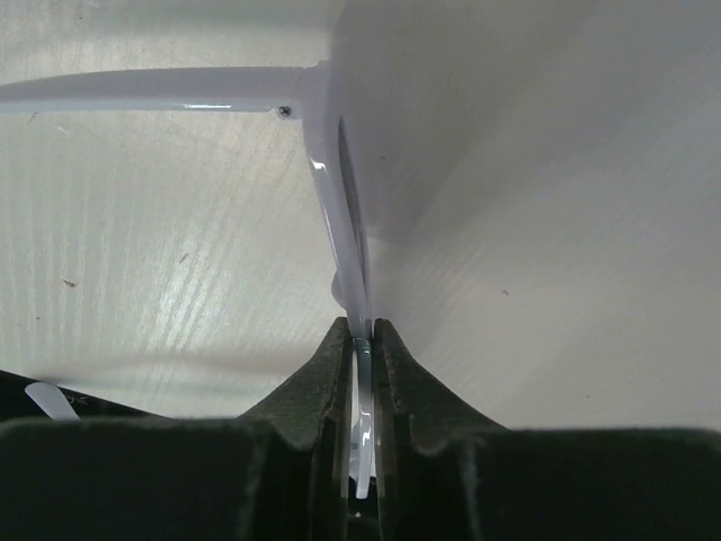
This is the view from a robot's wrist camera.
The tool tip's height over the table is 2.2 centimetres.
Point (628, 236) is 0.0 centimetres above the table.
